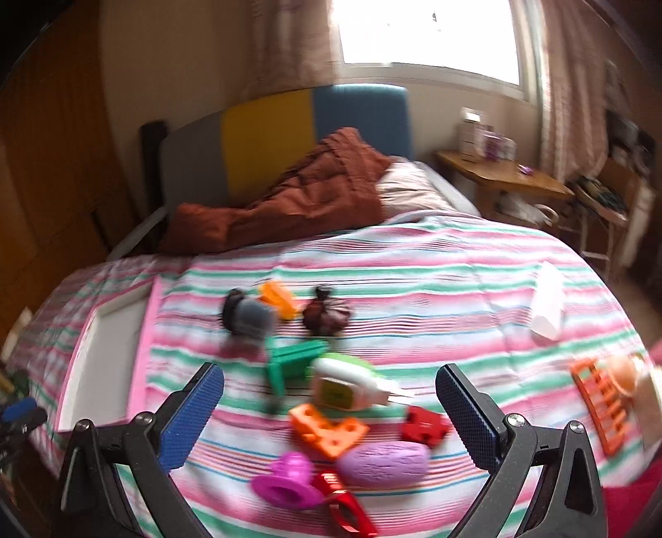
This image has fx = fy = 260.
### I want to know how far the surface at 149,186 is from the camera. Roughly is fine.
101 centimeters

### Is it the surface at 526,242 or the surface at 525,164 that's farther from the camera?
the surface at 525,164

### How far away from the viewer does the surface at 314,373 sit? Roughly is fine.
22 centimeters

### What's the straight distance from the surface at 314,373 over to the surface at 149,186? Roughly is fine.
136 centimeters

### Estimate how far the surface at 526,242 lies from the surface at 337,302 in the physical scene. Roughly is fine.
43 centimeters

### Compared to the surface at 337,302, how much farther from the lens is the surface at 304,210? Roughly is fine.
18 centimeters

